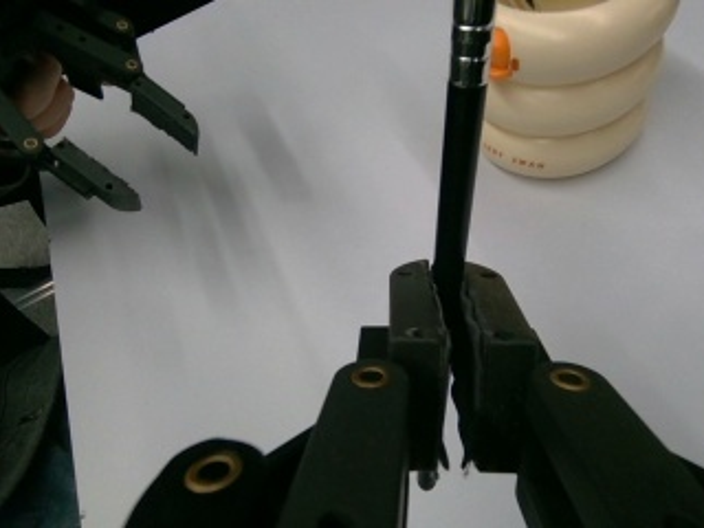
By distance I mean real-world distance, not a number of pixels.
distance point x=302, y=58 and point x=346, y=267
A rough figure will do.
21cm
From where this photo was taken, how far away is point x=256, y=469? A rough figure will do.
6cm
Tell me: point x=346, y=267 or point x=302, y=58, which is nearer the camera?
point x=346, y=267
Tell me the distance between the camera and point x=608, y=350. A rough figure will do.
21cm
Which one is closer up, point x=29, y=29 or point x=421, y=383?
point x=421, y=383
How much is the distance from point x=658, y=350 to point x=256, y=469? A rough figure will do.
21cm
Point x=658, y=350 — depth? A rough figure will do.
20cm
